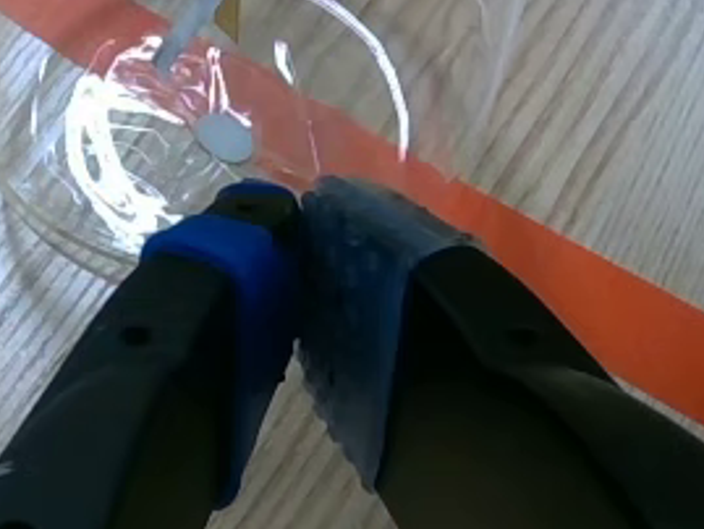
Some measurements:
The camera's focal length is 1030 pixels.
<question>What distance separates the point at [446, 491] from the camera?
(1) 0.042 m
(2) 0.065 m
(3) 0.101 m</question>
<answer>3</answer>
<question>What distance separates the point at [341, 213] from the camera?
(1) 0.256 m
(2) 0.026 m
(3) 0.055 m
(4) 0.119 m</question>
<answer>4</answer>
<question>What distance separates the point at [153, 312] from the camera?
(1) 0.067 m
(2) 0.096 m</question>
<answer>2</answer>
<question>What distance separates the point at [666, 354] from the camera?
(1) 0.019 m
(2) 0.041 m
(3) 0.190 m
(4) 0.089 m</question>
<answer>3</answer>
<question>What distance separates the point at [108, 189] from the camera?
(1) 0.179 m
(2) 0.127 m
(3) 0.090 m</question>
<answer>1</answer>
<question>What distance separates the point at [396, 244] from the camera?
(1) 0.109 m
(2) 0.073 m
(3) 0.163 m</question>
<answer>1</answer>
